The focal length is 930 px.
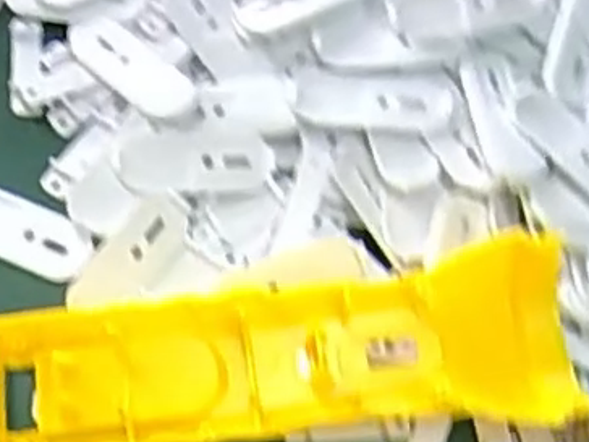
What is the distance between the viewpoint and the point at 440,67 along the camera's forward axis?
29.9cm

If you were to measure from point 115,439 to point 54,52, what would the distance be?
0.444 ft

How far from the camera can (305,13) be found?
0.989 ft

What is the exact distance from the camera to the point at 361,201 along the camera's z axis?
28.7cm

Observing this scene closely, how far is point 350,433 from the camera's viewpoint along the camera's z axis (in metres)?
0.266

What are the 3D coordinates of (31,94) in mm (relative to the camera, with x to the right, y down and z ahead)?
(-85, -41, 299)

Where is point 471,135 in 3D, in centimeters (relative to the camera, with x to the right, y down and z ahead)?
(5.4, -2.6, 29.1)

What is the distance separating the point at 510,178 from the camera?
28.3 cm

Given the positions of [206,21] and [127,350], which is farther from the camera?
[206,21]

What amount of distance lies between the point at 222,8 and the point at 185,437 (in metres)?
0.139

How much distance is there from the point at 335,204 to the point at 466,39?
0.216 feet

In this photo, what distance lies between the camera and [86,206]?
0.285 metres

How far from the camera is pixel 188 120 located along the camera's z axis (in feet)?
0.965

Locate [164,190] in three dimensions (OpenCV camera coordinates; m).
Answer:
(-0.040, -0.009, 0.284)

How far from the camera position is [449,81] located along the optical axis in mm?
298

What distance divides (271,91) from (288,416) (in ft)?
0.351

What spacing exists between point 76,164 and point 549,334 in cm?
15.1

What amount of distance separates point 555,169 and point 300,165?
76 millimetres

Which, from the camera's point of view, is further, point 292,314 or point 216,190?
point 216,190

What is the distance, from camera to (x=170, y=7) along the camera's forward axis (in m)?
0.308

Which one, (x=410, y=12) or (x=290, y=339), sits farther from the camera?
(x=410, y=12)
